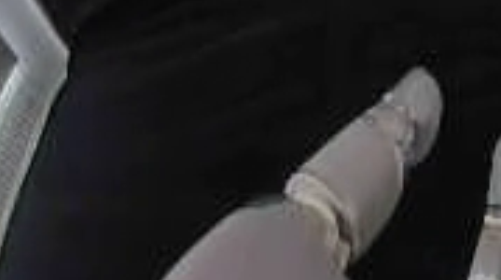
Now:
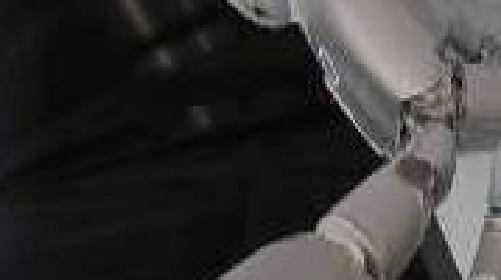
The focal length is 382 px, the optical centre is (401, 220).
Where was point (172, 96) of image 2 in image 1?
out of view
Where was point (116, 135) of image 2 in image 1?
out of view
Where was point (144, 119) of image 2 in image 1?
out of view
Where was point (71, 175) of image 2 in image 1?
[139, 21]
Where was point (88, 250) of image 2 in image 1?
[164, 86]
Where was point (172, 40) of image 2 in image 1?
out of view
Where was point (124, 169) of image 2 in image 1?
[193, 2]
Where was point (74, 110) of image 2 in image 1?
out of view
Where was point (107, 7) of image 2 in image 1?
out of view
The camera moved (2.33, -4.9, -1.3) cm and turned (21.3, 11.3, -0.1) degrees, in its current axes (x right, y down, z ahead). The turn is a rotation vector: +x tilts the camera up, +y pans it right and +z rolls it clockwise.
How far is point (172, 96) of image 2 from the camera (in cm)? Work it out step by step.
Same point in image 1: out of view, so can't triangulate
Depth ≈ 130.4 cm
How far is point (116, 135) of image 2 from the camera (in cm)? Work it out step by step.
Same point in image 1: out of view, so can't triangulate
Depth ≈ 131.3 cm
